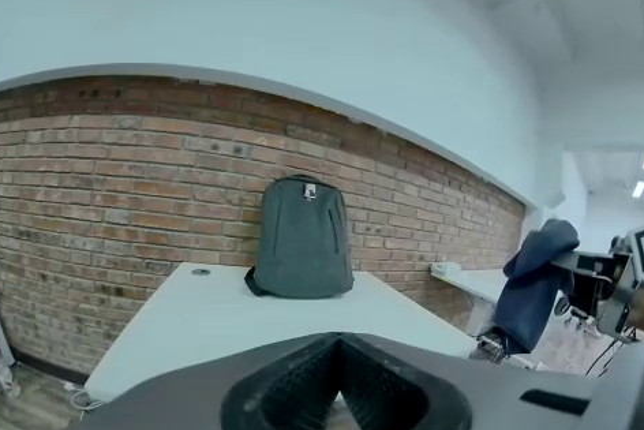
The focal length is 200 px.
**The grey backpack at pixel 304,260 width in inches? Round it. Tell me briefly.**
In reality, the grey backpack at pixel 304,260 is 11 inches wide.

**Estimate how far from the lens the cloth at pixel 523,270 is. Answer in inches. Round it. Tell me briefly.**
The estimated depth of the cloth at pixel 523,270 from the camera is 10 inches.

